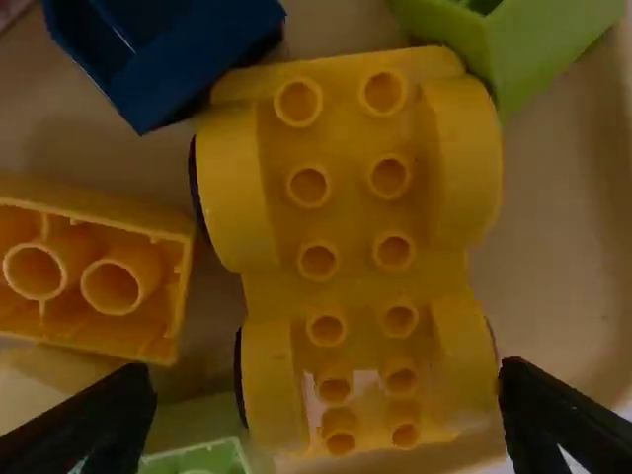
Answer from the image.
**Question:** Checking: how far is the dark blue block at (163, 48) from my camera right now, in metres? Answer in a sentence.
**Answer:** The camera sees the dark blue block at (163, 48) at a depth of 0.064 m.

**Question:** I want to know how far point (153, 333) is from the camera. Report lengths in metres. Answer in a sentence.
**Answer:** In this image, the depth of point (153, 333) is roughly 0.090 m.

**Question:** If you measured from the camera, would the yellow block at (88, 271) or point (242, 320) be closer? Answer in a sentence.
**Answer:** The yellow block at (88, 271) and point (242, 320) differ in depth, and the closer of them is the yellow block at (88, 271).

